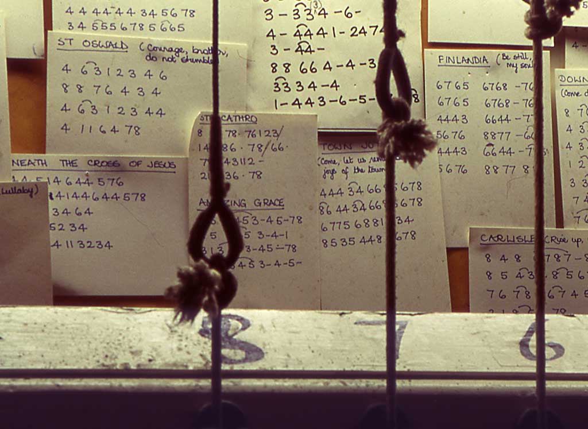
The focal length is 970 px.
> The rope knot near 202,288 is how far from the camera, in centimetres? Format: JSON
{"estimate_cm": 62.5}
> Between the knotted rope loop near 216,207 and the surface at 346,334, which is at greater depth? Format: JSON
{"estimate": "surface at 346,334"}
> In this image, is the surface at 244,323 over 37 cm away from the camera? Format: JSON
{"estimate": true}
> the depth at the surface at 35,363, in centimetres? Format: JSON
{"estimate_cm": 72.2}
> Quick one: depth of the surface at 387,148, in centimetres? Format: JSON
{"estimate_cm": 66.0}
